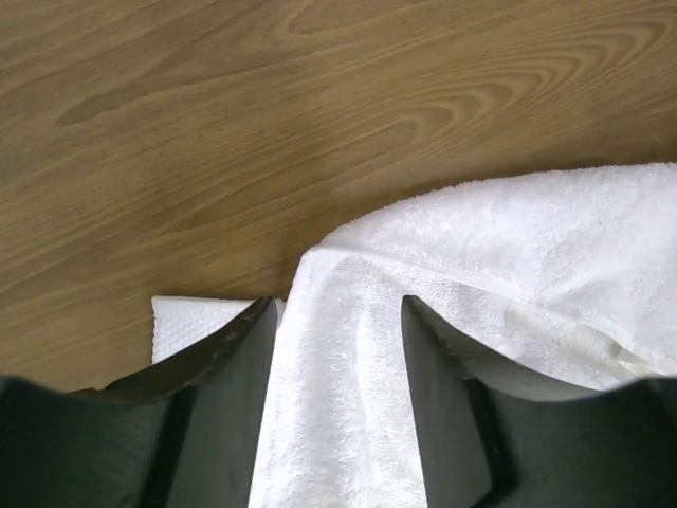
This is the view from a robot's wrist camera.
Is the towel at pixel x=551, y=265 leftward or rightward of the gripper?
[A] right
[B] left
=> A
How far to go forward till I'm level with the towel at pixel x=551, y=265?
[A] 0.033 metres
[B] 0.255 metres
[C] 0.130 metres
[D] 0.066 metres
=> D
